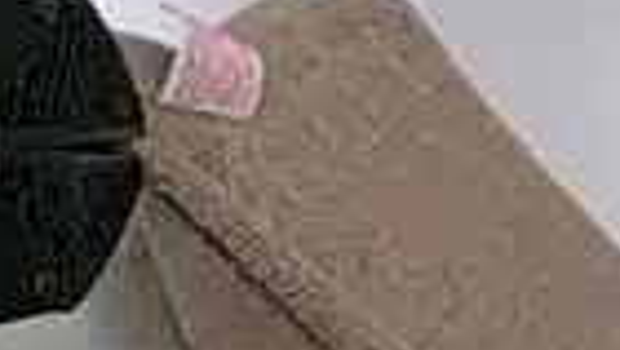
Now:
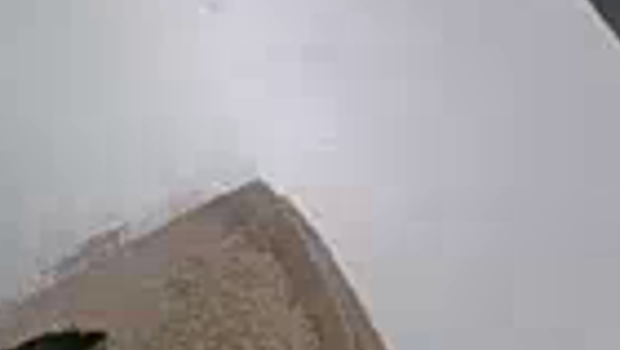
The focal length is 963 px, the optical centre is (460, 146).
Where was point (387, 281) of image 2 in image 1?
out of view
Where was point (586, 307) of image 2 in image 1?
out of view
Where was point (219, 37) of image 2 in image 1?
out of view
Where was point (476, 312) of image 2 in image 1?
out of view
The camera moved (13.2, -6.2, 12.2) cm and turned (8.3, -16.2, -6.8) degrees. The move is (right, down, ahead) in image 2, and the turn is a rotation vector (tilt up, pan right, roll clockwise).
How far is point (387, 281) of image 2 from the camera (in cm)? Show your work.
Match in image 1: out of view, so can't triangulate
Depth ≈ 31.6 cm
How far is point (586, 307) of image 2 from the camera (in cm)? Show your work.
Match in image 1: out of view, so can't triangulate
Depth ≈ 35.2 cm
